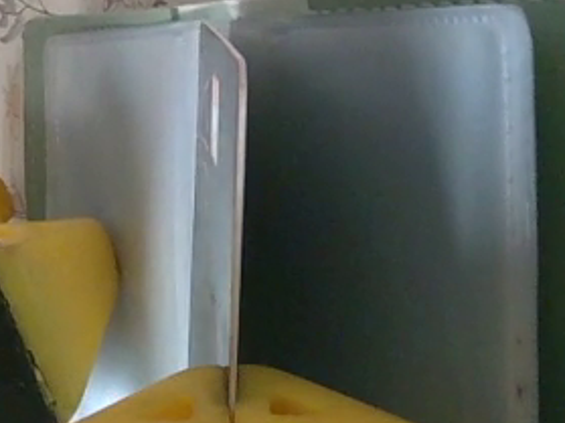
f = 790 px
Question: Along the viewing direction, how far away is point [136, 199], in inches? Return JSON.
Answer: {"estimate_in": 6.1}

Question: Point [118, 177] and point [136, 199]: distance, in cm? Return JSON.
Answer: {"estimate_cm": 0.8}

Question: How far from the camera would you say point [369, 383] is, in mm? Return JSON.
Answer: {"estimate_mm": 102}

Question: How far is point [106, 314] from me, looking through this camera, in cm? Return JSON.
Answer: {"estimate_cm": 15.9}

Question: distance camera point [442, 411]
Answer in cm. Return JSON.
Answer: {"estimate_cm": 9.2}

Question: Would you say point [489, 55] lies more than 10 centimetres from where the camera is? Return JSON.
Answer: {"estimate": false}

